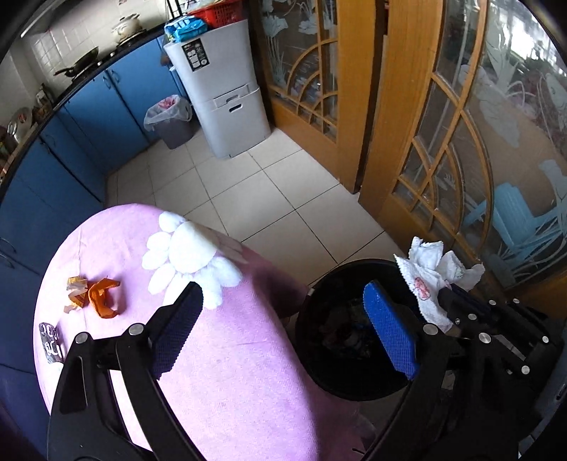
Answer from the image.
From the viewpoint of this photo, the spot at pixel 148,62 is eighty-four centimetres away.
The distance between the lens and the towel @ 429,270 is fourteen centimetres.
Measured from the camera, the grey bagged bin @ 170,121 is one hundred six centimetres away.
The spot at pixel 105,140 sits deeper in the scene than the white cabinet @ 220,99, by twenty-one centimetres.
Seen from the camera, the black bin @ 337,387 lies at a depth of twenty-five centimetres.
Seen from the camera, of the spot at pixel 385,190 and the pink table @ 230,372 the further one is the spot at pixel 385,190.
The camera sees the spot at pixel 232,229 at a depth of eighty-nine centimetres.
The spot at pixel 150,102 has a depth from the camera of one hundred six centimetres.
